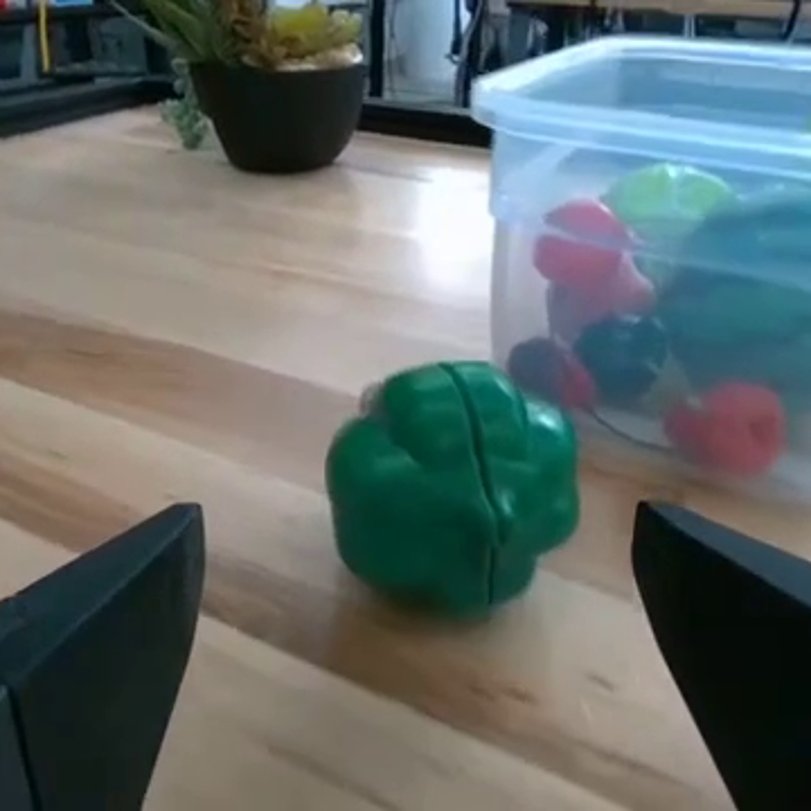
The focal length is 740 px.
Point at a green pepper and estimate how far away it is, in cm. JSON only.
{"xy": [451, 487], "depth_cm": 12.5}
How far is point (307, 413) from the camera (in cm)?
20.8
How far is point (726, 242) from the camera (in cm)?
14.3
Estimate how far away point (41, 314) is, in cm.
25.8
